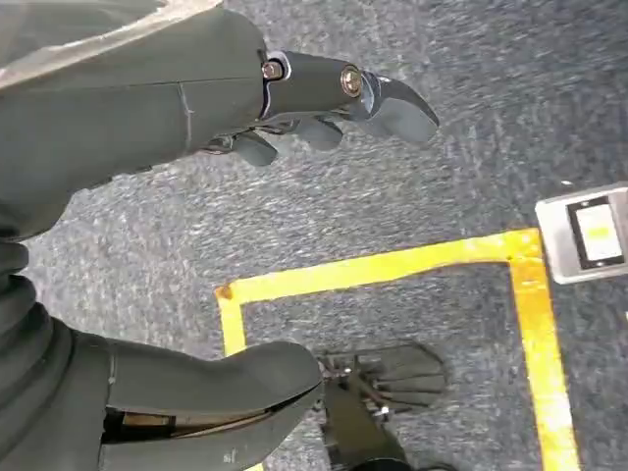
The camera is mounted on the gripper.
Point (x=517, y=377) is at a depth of 606 mm.
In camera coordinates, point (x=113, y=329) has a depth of 917 mm.
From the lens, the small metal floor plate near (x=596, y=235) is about 567 mm away.
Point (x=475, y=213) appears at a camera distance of 626 mm.
